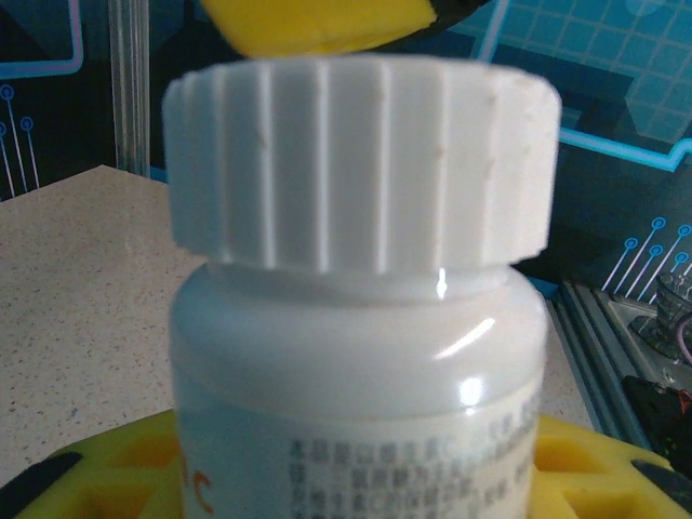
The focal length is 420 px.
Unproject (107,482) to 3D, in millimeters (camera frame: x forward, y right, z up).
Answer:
(61, -35, -33)

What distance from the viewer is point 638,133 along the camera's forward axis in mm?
547

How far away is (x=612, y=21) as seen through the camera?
0.502m

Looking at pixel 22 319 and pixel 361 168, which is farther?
pixel 22 319

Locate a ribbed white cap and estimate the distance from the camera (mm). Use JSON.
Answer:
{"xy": [362, 162], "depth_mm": 47}

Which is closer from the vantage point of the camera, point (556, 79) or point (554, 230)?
point (556, 79)

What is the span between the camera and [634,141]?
0.552 metres

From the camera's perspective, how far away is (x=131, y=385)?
328mm

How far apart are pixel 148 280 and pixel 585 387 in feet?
1.629

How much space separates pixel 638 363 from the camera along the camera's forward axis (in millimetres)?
501

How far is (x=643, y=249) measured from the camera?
605 mm

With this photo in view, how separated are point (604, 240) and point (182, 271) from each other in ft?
1.905

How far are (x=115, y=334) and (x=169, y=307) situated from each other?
0.189ft

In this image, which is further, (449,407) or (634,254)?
(634,254)

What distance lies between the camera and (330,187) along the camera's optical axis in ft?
0.156

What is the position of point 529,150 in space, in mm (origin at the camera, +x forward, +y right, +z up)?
(53, 23, 14)

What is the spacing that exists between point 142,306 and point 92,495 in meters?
0.382

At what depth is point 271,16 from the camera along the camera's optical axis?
3.56 inches

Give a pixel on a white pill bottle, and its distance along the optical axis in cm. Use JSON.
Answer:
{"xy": [356, 357], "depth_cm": 4.8}
